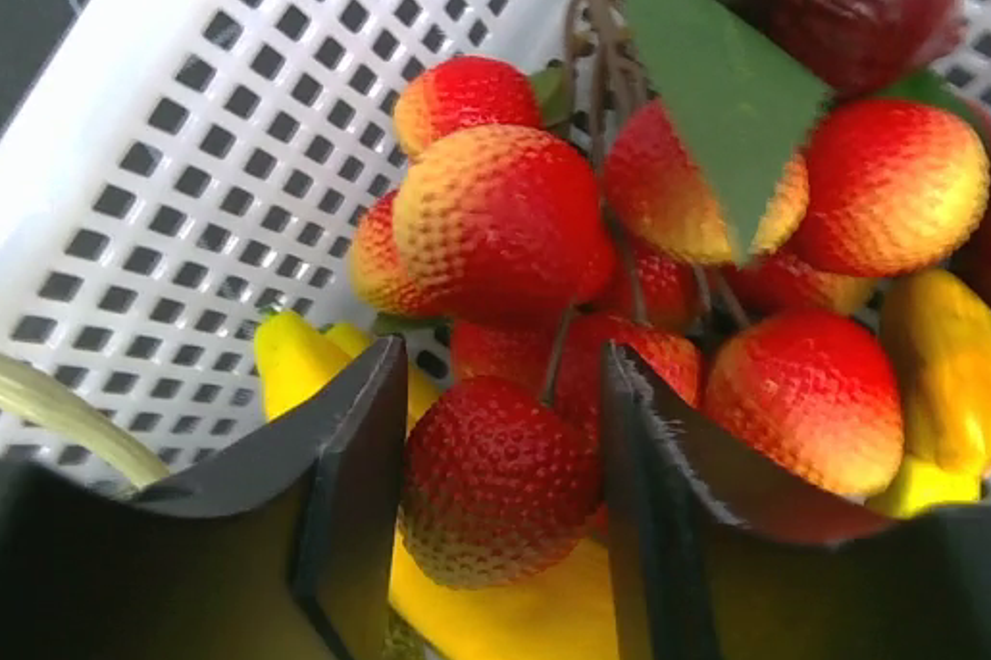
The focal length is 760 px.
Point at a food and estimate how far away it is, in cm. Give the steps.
Position in the image: (897, 170)
Edge pixels: (881, 276), (906, 102)
Apparent span = √((906 − 881)² + (276 − 102)²) = 176 px
True span ≈ 3.5 cm
Distance = focal length × true span ÷ apparent span = 760 × 3.5 ÷ 176 = 15.1 cm
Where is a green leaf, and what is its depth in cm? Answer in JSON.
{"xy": [743, 104], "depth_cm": 12.3}
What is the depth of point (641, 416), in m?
0.101
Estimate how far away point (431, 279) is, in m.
0.134
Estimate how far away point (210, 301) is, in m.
0.181
